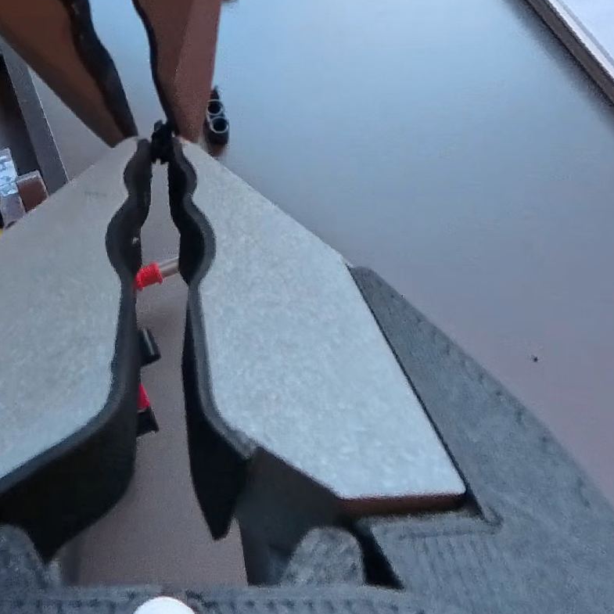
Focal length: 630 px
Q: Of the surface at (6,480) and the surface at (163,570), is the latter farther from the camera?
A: Yep
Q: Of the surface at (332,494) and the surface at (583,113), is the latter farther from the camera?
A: Yep
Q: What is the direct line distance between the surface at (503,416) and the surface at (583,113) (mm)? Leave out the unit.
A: 202
